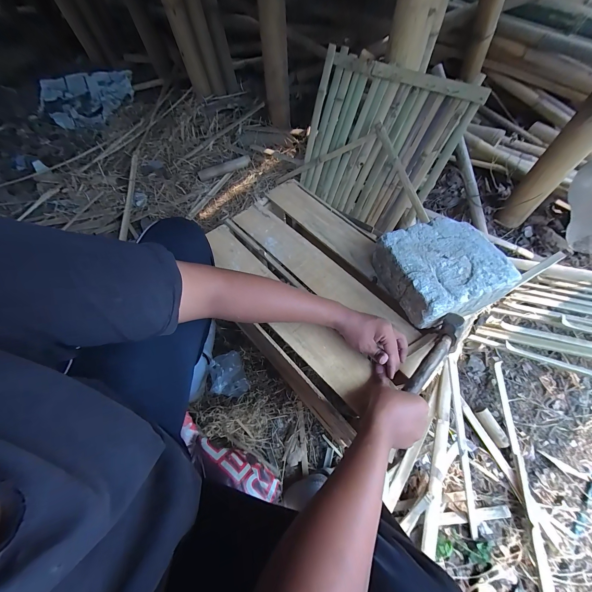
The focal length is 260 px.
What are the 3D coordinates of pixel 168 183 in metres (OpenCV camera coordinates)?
(-0.546, -0.480, 1.102)

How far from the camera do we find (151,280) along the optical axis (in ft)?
0.980

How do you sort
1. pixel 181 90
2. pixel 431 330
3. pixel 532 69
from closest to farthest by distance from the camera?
pixel 431 330 < pixel 532 69 < pixel 181 90

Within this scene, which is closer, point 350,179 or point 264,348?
point 264,348

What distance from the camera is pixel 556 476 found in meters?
0.692

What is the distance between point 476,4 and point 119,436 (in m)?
1.638

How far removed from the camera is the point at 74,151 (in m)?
1.204

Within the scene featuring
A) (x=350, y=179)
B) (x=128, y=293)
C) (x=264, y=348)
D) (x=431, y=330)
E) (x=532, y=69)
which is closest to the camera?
(x=128, y=293)

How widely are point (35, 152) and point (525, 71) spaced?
85.13 inches

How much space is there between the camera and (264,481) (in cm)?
53.1

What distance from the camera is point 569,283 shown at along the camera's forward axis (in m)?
0.853

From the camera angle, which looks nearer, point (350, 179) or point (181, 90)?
point (350, 179)

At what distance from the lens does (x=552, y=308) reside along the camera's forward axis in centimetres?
79.0

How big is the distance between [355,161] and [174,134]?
35.08 inches

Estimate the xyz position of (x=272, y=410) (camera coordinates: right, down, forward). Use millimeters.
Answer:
(-71, 341, 769)

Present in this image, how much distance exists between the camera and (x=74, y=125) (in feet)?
4.155

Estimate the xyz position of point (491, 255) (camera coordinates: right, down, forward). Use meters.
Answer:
(0.372, -0.078, 0.491)

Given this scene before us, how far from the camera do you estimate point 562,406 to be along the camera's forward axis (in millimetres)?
756

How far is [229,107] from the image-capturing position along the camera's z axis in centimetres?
118.2

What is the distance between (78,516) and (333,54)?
1.140 meters

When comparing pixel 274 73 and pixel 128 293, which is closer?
pixel 128 293

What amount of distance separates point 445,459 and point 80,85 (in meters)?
2.302

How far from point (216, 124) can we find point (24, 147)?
0.914 meters
